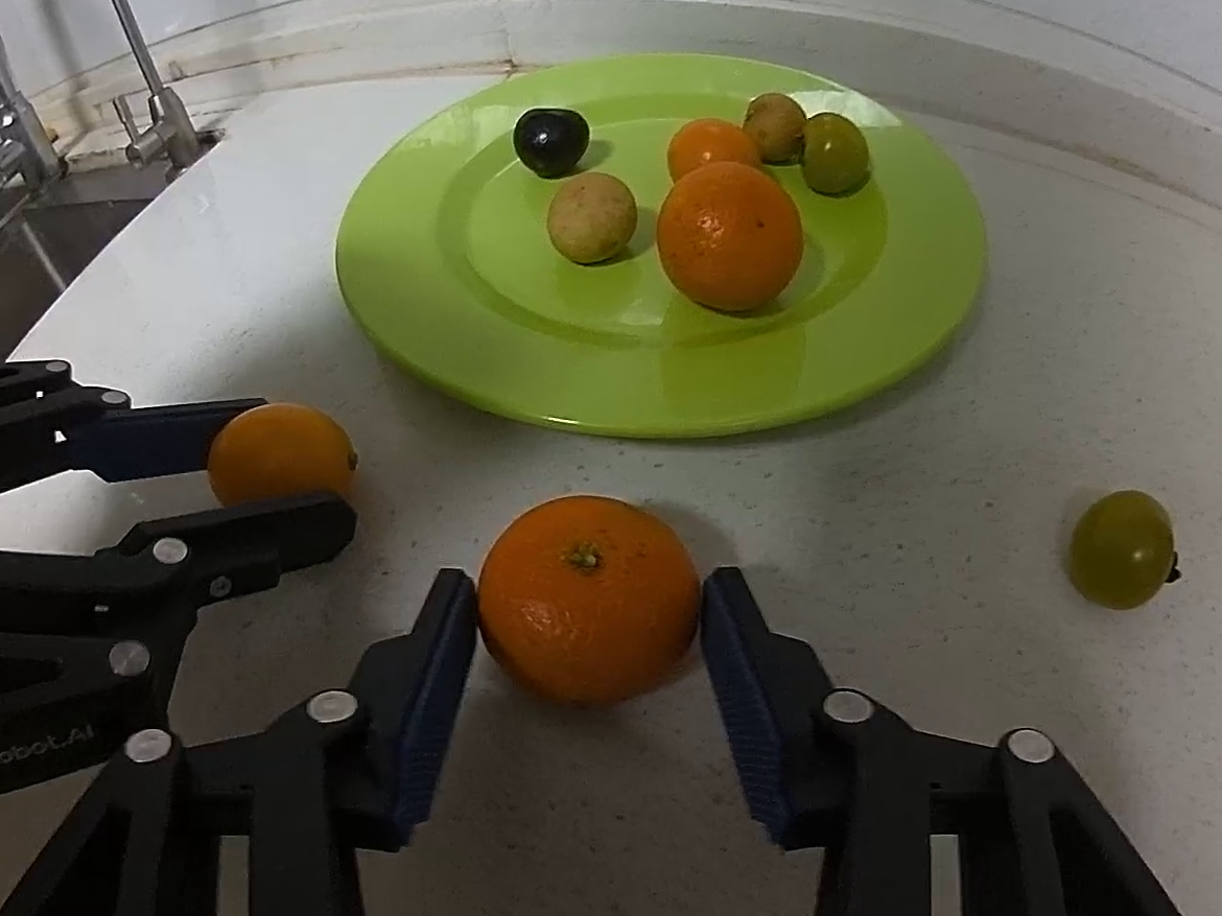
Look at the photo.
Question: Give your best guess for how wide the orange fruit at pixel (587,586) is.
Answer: 0.038 metres

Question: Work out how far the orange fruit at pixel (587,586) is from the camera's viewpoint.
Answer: 0.102 metres

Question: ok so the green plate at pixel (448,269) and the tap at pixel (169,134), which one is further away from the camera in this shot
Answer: the tap

